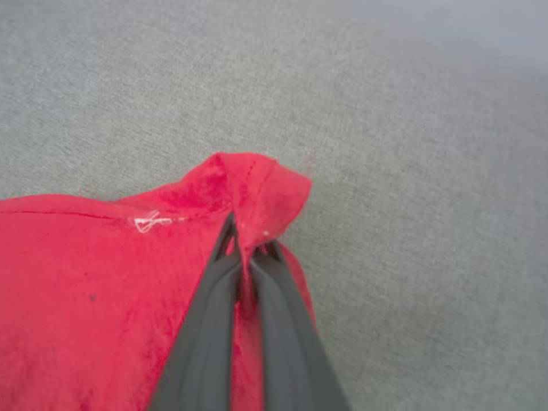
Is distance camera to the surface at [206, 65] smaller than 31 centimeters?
Yes
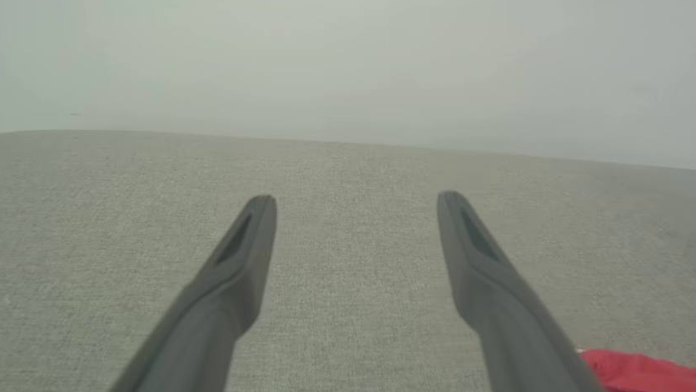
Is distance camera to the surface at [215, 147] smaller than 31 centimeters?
No
